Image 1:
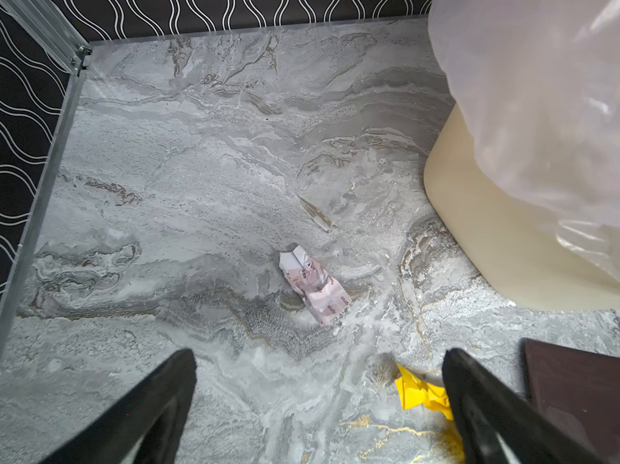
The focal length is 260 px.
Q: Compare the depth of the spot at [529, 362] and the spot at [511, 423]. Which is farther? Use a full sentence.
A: Between the spot at [529, 362] and the spot at [511, 423], the one lying at greater depth is the spot at [529, 362].
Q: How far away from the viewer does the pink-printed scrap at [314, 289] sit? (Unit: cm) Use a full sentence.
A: By my estimate, the pink-printed scrap at [314, 289] is 24.0 cm from the camera.
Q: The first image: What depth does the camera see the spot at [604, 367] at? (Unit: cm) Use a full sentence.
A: The distance between the camera and the spot at [604, 367] comes out to 22.3 cm.
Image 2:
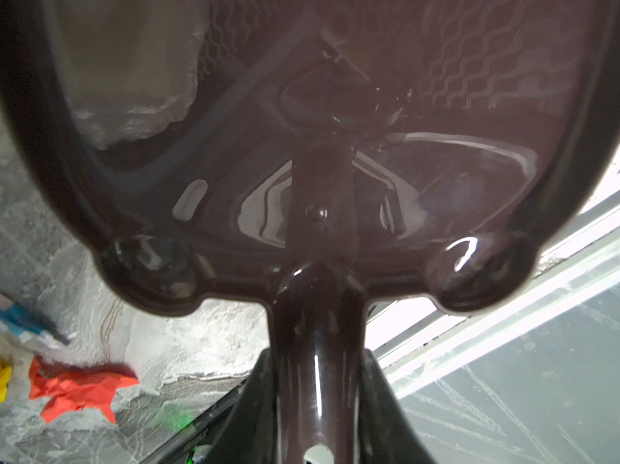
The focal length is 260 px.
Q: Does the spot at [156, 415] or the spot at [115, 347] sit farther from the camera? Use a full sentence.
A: In terms of distance to the camera, between the spot at [156, 415] and the spot at [115, 347] the larger belongs to the spot at [156, 415].
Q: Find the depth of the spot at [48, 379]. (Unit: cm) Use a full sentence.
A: The spot at [48, 379] is at a depth of 21.1 cm.
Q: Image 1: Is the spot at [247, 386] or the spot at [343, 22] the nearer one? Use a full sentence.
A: Of the spot at [247, 386] and the spot at [343, 22], the camera is closer to the spot at [247, 386].
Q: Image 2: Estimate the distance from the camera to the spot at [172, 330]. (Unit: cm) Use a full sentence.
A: In camera coordinates, the spot at [172, 330] has a depth of 18.6 cm.
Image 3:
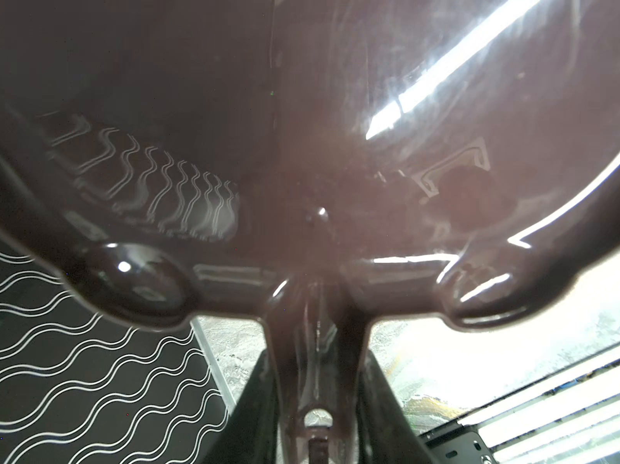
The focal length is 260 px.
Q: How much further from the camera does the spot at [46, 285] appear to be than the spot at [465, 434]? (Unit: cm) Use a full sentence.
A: The extra depth of the spot at [46, 285] over the spot at [465, 434] is 6.2 cm.
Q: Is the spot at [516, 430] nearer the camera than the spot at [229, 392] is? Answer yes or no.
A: yes
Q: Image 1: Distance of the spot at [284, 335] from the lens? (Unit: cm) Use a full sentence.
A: The camera sees the spot at [284, 335] at a depth of 24.3 cm.
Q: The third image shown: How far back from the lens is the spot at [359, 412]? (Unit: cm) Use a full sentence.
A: The camera is separated from the spot at [359, 412] by 6.1 cm.
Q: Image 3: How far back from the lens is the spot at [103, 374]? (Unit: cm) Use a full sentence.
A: Along the camera's viewing axis, the spot at [103, 374] is 41.3 cm out.
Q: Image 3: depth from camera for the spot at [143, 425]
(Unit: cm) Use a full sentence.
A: The distance between the camera and the spot at [143, 425] comes out to 41.8 cm.
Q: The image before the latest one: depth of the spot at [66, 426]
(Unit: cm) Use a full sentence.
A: The z-distance from the camera to the spot at [66, 426] is 27.1 cm.
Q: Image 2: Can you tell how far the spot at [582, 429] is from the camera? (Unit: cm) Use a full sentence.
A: The range from the camera to the spot at [582, 429] is 19.5 cm.
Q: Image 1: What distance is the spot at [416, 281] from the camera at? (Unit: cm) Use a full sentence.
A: By my estimate, the spot at [416, 281] is 25.4 cm from the camera.
